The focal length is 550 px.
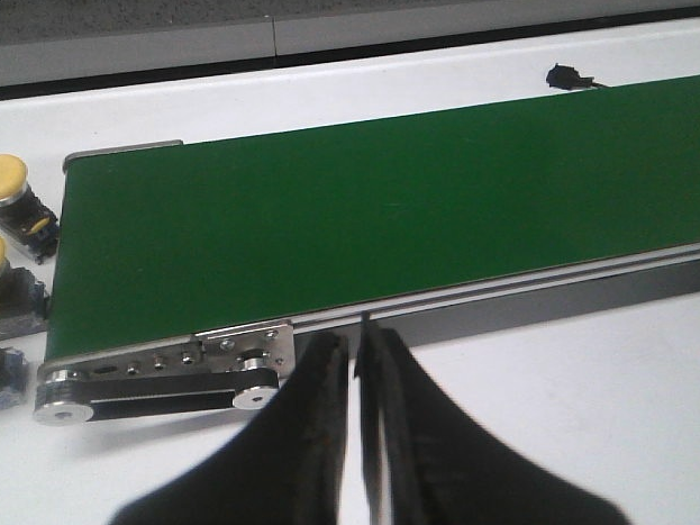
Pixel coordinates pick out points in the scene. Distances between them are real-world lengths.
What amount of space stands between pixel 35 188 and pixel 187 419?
243mm

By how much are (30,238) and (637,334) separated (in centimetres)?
42.5

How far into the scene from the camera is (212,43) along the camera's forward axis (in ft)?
1.694

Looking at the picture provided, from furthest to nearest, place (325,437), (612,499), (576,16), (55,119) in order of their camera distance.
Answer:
1. (576,16)
2. (55,119)
3. (612,499)
4. (325,437)

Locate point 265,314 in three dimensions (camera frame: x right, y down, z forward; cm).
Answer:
(-4.7, 2.9, 31.0)

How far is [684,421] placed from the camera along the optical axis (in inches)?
13.76

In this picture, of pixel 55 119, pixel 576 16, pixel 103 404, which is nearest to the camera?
pixel 103 404

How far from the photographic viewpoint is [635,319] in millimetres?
390

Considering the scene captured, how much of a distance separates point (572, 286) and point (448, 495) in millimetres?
318

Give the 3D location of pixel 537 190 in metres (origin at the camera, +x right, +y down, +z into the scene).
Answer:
(0.125, -0.048, 0.366)

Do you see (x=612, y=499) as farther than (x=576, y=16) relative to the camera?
No

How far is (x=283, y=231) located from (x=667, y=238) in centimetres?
24.0

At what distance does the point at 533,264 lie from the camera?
0.333m

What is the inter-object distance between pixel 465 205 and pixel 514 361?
109 mm

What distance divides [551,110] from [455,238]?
0.148m

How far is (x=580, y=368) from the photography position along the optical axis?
0.369 metres

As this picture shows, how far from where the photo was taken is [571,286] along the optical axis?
0.351m

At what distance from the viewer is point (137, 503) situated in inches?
2.35

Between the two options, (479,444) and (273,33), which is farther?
(273,33)

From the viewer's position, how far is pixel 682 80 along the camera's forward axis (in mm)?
433

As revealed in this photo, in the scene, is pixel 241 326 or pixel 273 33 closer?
pixel 241 326

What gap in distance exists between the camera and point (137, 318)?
1.006 feet

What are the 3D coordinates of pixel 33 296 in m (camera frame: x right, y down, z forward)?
(-0.207, 0.022, 0.365)
